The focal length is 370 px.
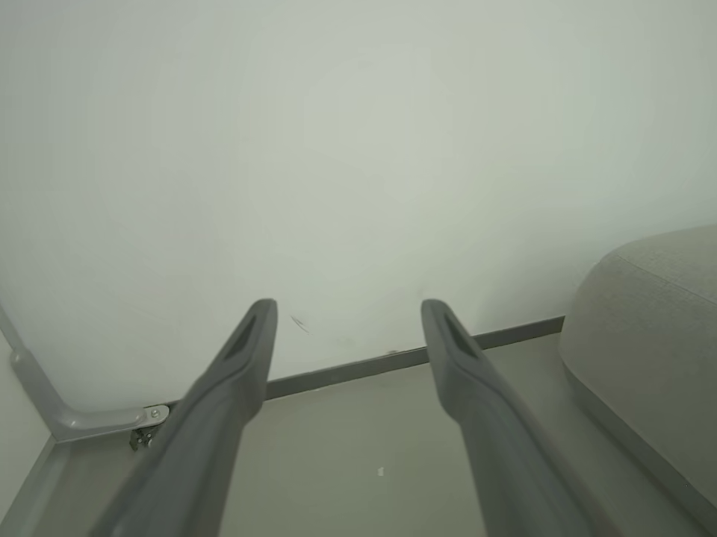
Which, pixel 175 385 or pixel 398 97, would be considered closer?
pixel 398 97

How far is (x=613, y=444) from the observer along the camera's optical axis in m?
0.636

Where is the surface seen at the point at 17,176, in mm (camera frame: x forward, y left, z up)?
(525, 511, 138)

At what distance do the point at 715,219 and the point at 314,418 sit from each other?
1.048 meters

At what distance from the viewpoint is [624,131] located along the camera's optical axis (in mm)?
698

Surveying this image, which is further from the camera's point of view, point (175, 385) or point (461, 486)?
point (175, 385)

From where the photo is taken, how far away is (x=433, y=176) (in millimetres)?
670

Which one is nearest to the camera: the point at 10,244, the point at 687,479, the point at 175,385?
the point at 687,479

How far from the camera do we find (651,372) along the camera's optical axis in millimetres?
483

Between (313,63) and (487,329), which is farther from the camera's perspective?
(487,329)

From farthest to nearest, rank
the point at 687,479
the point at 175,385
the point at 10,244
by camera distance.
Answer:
1. the point at 175,385
2. the point at 10,244
3. the point at 687,479

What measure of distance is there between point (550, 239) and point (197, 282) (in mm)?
720

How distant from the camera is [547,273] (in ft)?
2.724

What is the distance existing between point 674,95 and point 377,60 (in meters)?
0.585

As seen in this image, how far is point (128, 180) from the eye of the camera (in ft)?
1.851

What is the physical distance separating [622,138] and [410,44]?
46.9 centimetres

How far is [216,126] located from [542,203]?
0.630m

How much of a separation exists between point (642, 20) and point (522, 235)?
42.3 centimetres

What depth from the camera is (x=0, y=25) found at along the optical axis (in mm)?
448

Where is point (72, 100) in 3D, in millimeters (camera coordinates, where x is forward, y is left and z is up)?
(504, 411, 242)

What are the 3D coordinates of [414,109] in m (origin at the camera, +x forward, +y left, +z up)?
(0.609, -0.095, 0.268)

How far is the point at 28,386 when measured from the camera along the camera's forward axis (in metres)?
0.609

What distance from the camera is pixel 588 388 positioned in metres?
0.613
